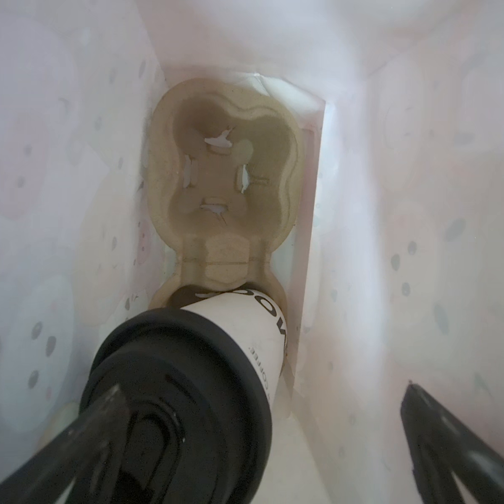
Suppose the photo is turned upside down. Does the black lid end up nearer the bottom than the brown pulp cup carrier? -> No
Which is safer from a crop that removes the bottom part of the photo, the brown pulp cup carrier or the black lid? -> The brown pulp cup carrier
